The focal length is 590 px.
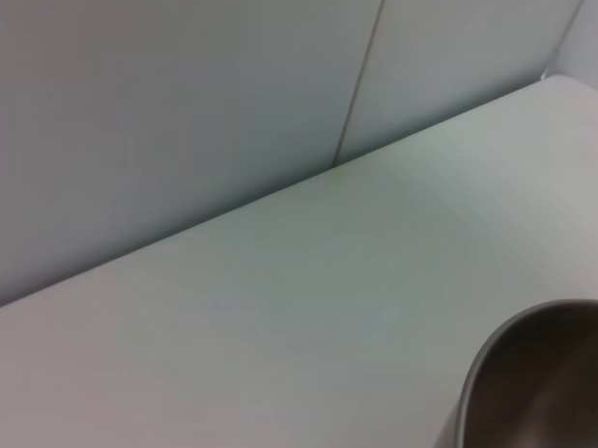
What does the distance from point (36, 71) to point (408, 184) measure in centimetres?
29.7

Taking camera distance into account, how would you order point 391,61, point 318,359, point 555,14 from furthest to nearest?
point 555,14
point 391,61
point 318,359

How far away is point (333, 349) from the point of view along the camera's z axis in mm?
339

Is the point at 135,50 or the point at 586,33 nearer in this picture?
the point at 135,50

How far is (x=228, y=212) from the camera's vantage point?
40.7 cm

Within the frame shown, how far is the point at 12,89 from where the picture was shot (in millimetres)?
253

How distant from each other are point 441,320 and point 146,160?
0.671 feet

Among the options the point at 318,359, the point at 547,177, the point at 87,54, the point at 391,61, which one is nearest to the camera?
the point at 87,54

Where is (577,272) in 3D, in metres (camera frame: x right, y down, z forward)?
(0.201, 0.035, 0.431)

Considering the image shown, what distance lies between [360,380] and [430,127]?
296 millimetres

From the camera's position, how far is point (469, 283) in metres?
0.401

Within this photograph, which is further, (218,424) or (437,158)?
(437,158)

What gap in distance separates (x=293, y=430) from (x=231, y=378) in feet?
0.139

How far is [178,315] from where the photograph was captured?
13.19 inches

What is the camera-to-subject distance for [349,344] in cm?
34.3

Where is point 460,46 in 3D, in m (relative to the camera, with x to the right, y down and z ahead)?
(0.144, -0.158, 0.530)

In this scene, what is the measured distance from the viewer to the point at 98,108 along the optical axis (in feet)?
0.951

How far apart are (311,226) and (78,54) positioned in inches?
7.85

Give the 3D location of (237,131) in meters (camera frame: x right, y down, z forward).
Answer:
(-0.040, -0.059, 0.377)

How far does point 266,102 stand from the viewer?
14.95 inches

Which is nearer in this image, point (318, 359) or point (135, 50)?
point (135, 50)

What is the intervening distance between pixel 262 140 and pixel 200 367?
0.535ft

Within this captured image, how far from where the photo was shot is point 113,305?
1.085 feet
